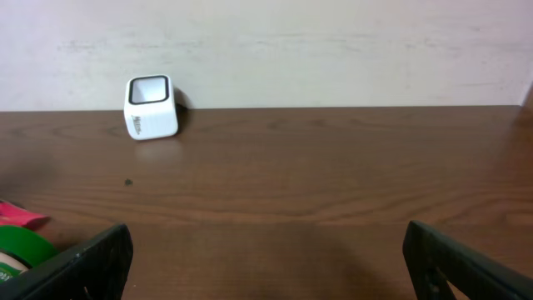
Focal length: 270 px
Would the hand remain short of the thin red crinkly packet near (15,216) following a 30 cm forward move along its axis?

No.

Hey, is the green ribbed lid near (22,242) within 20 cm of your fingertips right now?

No.

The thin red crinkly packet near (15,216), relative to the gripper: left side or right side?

left

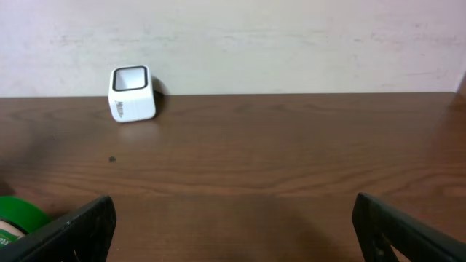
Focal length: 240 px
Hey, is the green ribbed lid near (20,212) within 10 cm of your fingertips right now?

No.

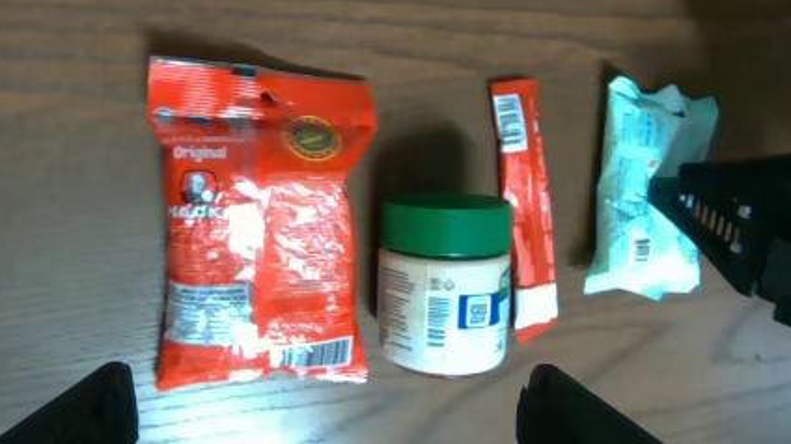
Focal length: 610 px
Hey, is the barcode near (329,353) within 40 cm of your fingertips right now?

Yes.

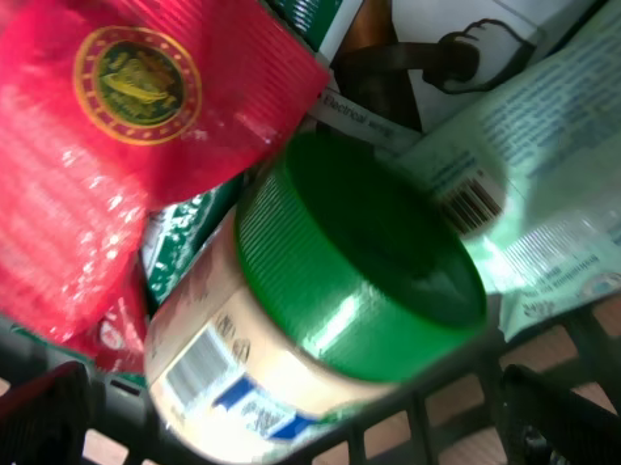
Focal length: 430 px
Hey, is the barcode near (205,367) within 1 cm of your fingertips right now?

No.

